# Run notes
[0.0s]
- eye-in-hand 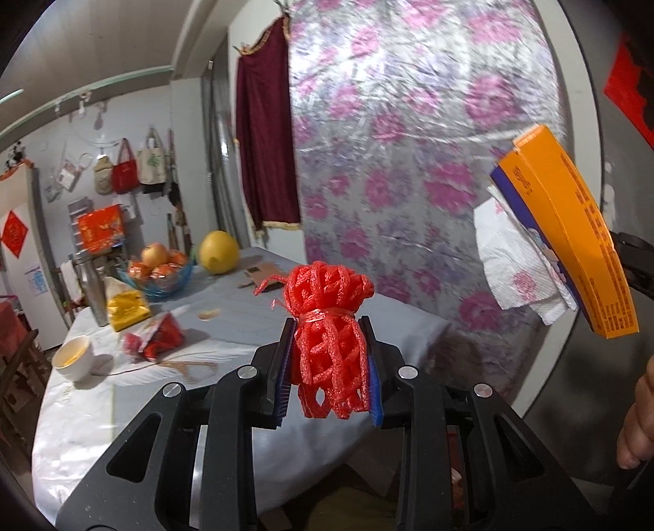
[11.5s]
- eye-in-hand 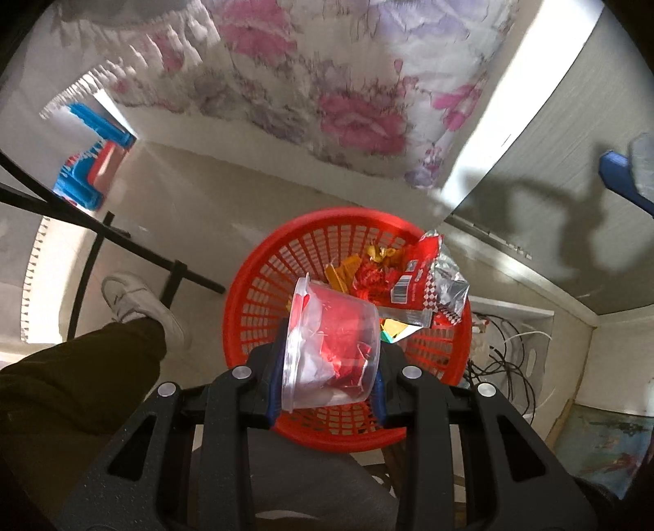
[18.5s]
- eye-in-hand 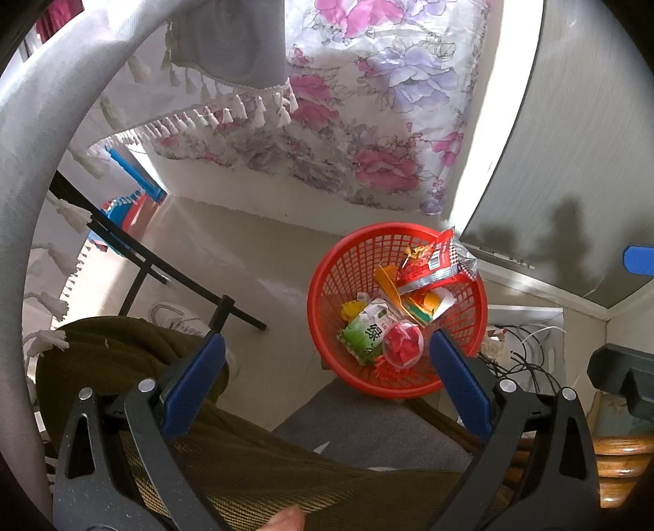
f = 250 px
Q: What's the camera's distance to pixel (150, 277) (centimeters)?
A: 81.9 cm.
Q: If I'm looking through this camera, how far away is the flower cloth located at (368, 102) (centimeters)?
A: 29.2 cm.
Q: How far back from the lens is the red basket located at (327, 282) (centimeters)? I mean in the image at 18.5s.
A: 30.6 cm.
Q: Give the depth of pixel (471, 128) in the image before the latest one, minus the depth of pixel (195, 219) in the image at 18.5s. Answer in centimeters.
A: -66.8 cm.
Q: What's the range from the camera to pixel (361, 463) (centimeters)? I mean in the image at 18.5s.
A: 18.2 cm.
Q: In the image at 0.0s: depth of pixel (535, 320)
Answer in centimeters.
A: 36.2 cm.
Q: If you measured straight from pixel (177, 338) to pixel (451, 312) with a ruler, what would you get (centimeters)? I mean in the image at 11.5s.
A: 45.7 cm.
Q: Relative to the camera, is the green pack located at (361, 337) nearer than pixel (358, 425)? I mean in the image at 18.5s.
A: No.
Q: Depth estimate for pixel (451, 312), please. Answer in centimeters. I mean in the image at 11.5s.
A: 16.0 cm.
